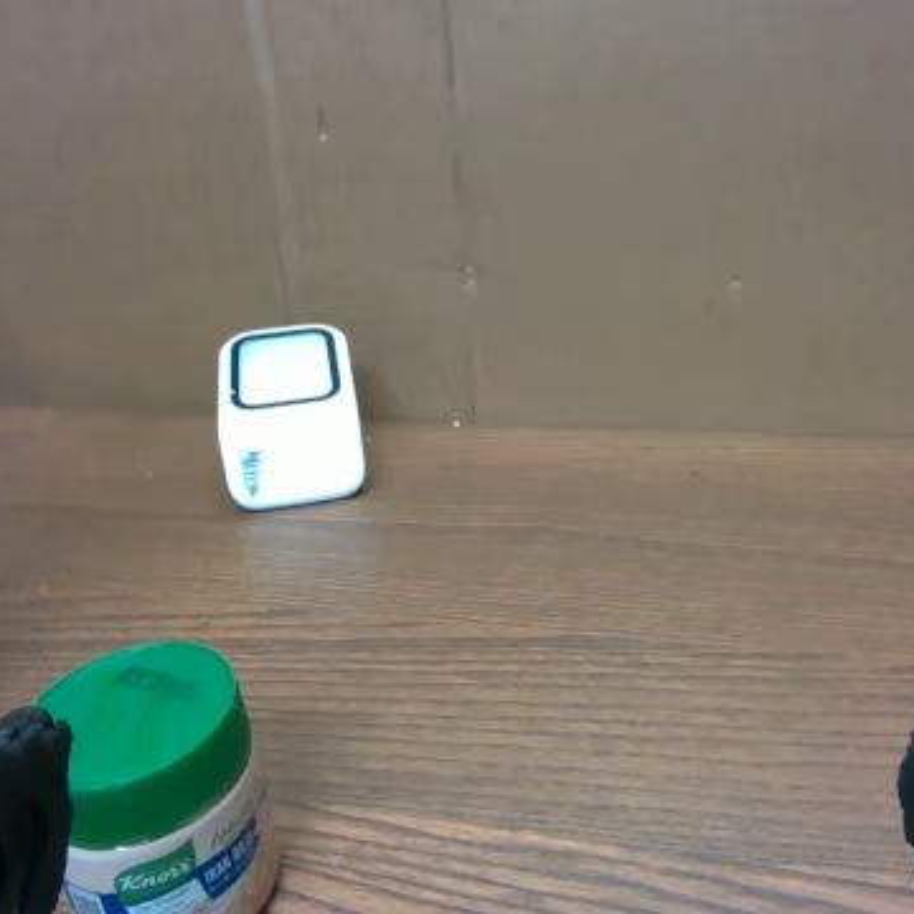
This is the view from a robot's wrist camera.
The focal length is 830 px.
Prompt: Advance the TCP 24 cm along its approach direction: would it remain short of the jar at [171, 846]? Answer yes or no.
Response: no

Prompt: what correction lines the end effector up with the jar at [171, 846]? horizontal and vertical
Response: left: 10.1 cm; down: 13.4 cm

